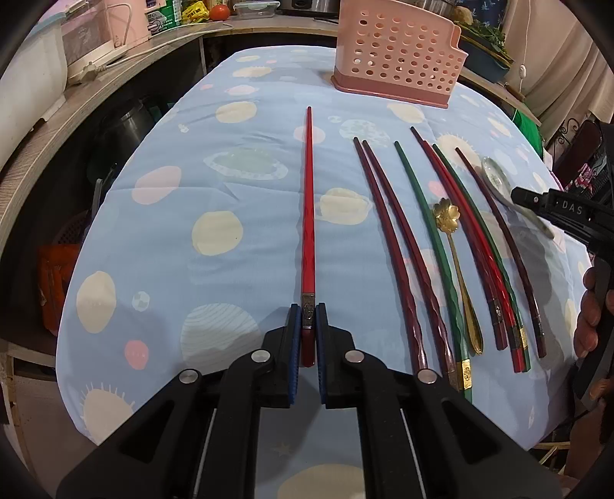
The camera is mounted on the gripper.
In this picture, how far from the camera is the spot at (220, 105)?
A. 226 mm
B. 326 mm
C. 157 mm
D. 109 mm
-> A. 226 mm
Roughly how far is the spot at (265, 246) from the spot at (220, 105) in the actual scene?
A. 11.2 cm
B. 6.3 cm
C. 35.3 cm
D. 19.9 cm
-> D. 19.9 cm
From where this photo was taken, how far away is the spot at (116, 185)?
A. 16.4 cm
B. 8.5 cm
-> A. 16.4 cm
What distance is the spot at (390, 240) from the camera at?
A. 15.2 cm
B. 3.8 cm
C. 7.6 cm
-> A. 15.2 cm
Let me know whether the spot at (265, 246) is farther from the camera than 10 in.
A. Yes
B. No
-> B. No
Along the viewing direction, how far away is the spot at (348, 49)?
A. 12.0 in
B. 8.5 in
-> B. 8.5 in
